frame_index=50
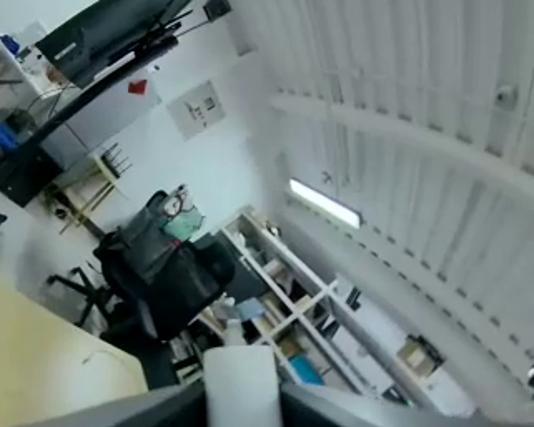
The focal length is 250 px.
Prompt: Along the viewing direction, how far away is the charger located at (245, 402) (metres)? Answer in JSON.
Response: {"estimate_m": 0.08}

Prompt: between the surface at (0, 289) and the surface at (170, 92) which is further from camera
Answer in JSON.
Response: {"estimate": "surface at (170, 92)"}

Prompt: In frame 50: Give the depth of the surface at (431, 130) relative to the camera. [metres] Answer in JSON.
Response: {"estimate_m": 1.80}

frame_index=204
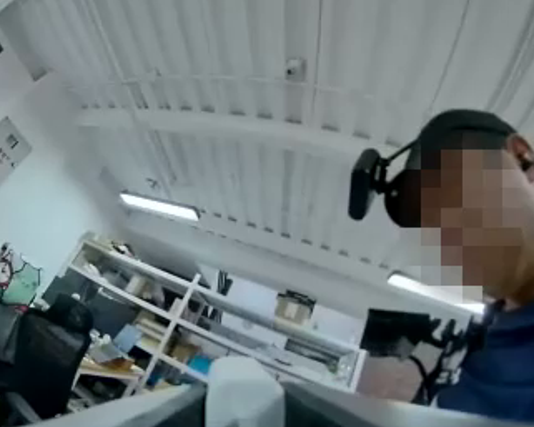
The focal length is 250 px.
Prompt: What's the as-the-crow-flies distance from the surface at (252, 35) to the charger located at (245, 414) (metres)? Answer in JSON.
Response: {"estimate_m": 1.91}

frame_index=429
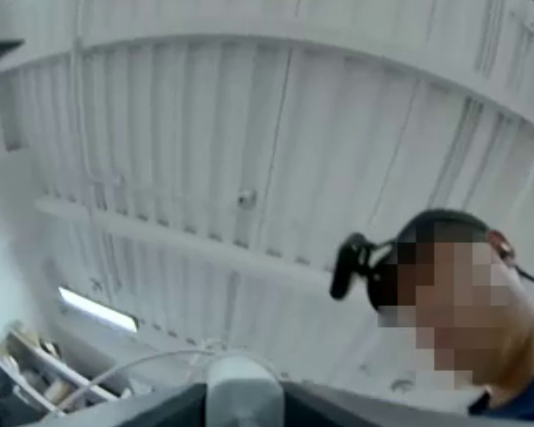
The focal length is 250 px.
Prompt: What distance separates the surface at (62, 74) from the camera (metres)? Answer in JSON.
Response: {"estimate_m": 1.74}

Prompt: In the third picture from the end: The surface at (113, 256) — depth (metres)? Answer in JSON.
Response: {"estimate_m": 1.49}

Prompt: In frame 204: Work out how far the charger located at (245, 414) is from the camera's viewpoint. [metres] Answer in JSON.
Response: {"estimate_m": 0.07}

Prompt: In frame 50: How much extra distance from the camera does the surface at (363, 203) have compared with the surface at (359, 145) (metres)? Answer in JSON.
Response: {"estimate_m": 0.51}

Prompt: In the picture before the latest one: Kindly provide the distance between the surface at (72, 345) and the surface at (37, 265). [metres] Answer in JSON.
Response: {"estimate_m": 0.71}

